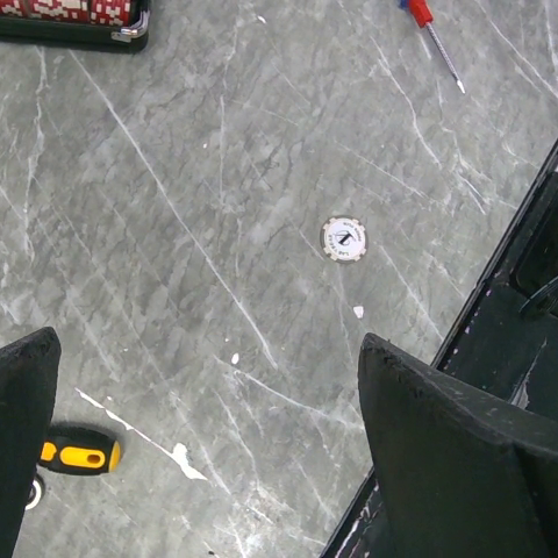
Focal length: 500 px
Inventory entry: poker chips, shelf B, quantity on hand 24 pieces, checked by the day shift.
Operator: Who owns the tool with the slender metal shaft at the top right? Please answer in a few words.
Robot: The photo cannot show that.
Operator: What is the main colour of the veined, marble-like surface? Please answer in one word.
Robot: Grey
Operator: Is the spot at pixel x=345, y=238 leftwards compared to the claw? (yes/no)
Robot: no
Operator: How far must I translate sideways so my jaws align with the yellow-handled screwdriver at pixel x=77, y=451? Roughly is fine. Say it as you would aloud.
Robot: left: four inches
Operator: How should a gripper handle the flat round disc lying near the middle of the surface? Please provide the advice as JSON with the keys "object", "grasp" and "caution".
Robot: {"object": "flat round disc", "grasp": "Close the fingers on opposite edges of the rim, keeping the fingertips low.", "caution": "Approach slowly to avoid pressing the fingertips into the surface."}
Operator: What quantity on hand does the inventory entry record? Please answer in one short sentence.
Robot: The entry records 24 pieces on hand.
